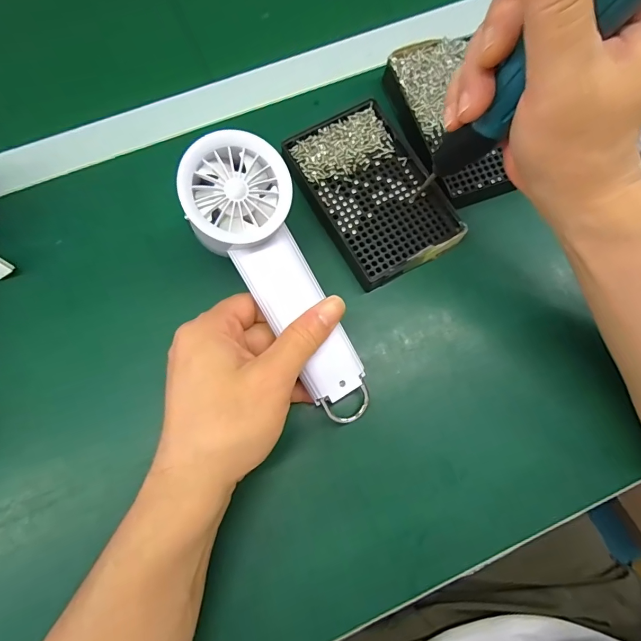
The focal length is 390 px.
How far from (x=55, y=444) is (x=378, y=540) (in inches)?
9.29

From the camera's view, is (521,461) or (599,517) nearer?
(521,461)

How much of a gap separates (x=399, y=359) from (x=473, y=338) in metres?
0.062

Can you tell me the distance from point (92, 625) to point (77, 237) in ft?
0.844

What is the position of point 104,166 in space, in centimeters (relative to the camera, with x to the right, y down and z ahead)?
(-17.4, -12.4, 31.2)

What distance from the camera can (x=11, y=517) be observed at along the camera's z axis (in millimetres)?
262

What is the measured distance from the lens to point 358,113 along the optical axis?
32.2 cm

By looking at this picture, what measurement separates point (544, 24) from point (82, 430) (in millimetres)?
350

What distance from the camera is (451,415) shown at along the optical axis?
0.935 feet

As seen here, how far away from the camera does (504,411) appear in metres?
0.288

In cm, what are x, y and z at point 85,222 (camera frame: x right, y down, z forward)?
(-18.7, -7.8, 30.9)

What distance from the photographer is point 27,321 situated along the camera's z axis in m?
0.289

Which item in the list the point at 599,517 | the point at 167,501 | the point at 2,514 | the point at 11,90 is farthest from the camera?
the point at 599,517

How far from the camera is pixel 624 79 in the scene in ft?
0.527

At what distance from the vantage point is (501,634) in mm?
337

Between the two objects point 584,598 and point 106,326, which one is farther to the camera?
point 584,598

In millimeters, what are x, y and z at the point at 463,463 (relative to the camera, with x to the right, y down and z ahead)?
(102, 102, 277)

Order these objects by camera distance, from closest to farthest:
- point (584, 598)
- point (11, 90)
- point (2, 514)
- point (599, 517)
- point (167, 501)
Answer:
1. point (167, 501)
2. point (2, 514)
3. point (584, 598)
4. point (11, 90)
5. point (599, 517)

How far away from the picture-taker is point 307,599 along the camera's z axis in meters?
0.255

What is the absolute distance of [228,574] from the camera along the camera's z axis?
0.823 feet

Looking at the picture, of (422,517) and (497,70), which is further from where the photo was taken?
(422,517)

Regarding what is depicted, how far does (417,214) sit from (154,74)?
3.741ft

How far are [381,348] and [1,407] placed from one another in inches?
10.92
